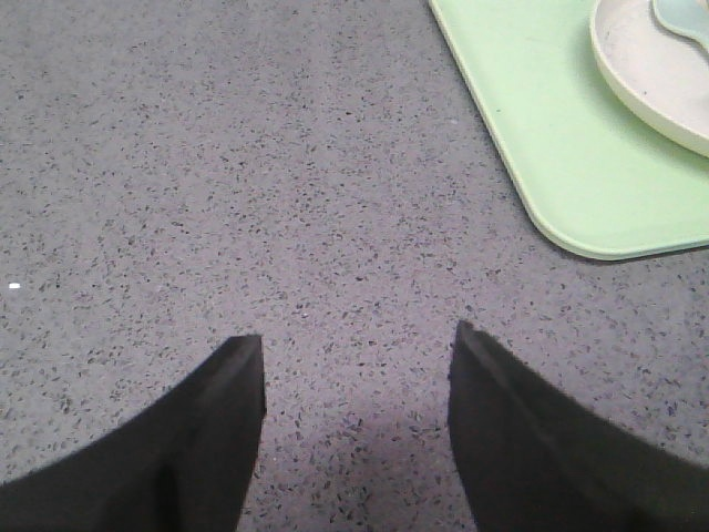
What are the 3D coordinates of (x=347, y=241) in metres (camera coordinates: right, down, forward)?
(-0.004, -0.001, 0.275)

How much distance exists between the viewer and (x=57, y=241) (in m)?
0.273

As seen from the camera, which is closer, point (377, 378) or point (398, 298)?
point (377, 378)

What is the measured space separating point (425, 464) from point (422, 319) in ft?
0.206

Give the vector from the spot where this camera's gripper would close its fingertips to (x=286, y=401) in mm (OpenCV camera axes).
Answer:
(-28, 33, 111)

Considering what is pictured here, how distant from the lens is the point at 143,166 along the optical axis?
0.992 ft

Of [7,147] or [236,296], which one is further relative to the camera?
[7,147]

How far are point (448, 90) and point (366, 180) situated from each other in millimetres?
91

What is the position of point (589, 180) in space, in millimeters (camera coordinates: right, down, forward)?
(127, -34, 297)

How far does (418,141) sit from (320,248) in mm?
93

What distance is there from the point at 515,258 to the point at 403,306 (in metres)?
0.063

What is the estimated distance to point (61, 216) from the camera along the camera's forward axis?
28.3 centimetres

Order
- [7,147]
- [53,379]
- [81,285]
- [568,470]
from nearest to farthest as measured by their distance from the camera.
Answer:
[568,470]
[53,379]
[81,285]
[7,147]

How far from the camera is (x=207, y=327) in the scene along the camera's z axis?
0.246 metres

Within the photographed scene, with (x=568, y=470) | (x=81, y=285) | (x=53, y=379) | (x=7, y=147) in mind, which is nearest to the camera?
(x=568, y=470)

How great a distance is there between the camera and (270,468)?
0.213m

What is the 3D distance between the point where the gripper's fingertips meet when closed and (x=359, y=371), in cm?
12.1

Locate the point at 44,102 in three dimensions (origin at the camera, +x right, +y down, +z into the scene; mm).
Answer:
(-187, -85, 332)

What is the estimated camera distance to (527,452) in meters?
0.074

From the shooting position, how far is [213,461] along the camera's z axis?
0.268 feet

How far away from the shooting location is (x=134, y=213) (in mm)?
284

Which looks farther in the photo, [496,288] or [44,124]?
[44,124]

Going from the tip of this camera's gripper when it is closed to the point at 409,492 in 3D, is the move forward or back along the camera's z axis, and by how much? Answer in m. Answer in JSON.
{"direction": "forward", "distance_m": 0.092}

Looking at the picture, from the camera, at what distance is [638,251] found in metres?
0.258

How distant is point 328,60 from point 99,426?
25.1cm

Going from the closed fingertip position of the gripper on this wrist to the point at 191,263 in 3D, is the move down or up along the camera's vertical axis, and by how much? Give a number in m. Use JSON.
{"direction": "up", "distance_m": 0.023}

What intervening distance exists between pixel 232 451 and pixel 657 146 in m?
0.305
